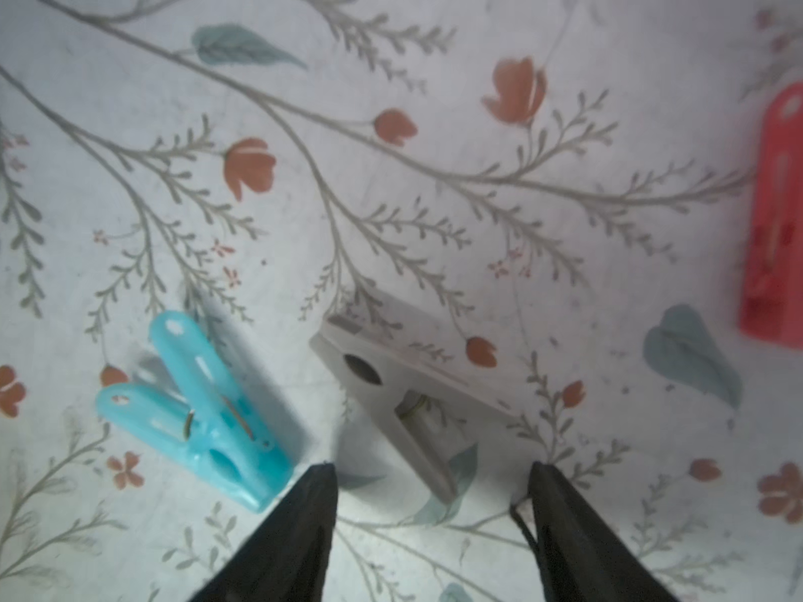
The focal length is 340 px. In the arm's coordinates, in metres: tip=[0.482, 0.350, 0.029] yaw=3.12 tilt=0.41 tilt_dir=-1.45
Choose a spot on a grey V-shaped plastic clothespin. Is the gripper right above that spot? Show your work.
Grey V-shaped plastic clothespin: pixel (396, 385)
Spot straight below the gripper: (433, 481)
Error right in the image ≈ -0.009 m
Error up in the image ≈ 0.030 m
Image right, in the arm's axes = (cos(yaw), sin(yaw)) = (cos(3.12), sin(3.12)) = (-1.000, 0.022)
Image up, in the arm's axes = (-sin(yaw), cos(yaw)) = (-0.022, -1.000)
Move = error right × image right + error up × image up = -0.009 × (-1.000, 0.022) + 0.030 × (-0.022, -1.000) = (0.008, -0.030) m
Goal = tip + move = (0.482, 0.350) + (0.008, -0.030) = (0.490, 0.320) m
Distance to move = √(0.008² + (-0.030)²) = 0.031 m
Lined up (within 0.02 m)? 0.031 ≥ 0.02, so no
